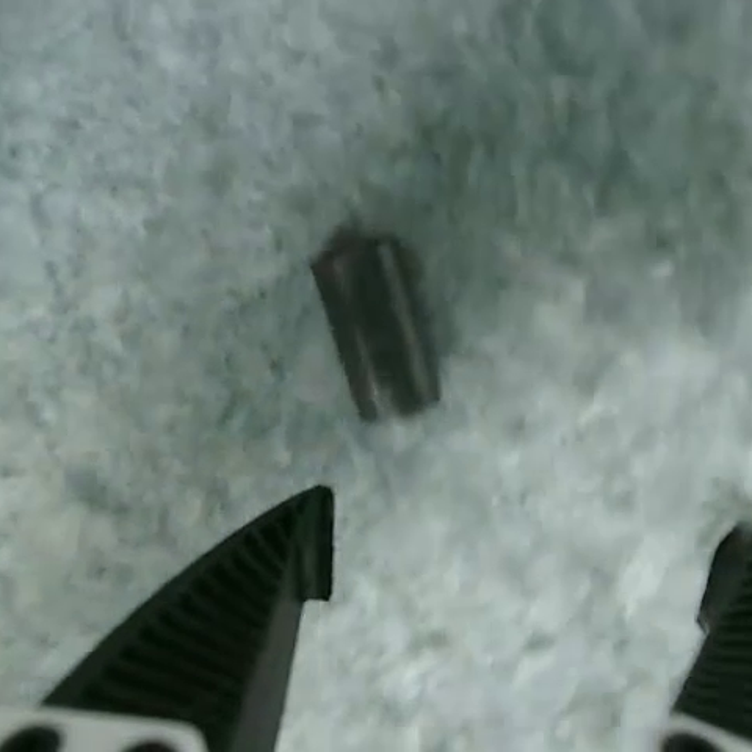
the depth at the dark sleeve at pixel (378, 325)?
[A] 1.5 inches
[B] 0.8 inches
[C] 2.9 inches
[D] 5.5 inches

D

